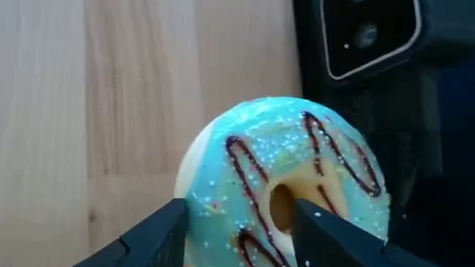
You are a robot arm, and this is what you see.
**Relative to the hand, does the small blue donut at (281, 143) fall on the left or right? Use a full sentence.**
To grasp the small blue donut at (281, 143), the jaws have to slide right.

